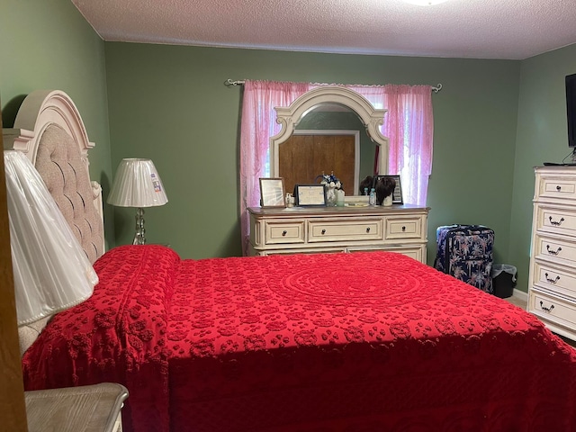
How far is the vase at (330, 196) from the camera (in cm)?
383.8
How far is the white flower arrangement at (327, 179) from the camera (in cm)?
384.0
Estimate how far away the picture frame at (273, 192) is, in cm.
368.9
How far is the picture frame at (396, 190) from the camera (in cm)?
390.6
